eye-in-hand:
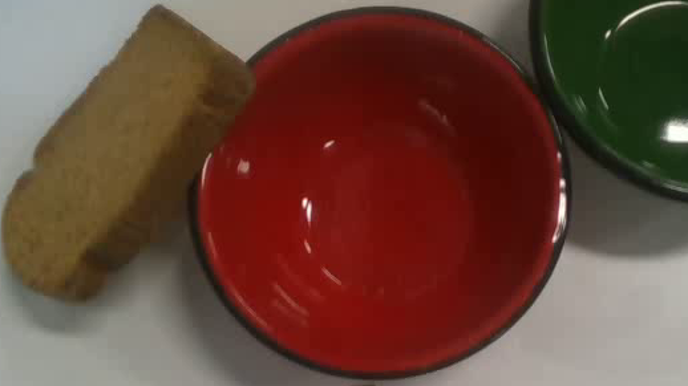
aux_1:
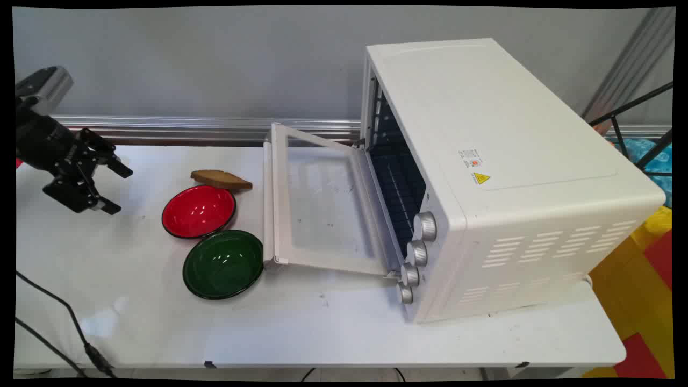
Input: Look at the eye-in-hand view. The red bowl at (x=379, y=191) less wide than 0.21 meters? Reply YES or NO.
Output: YES
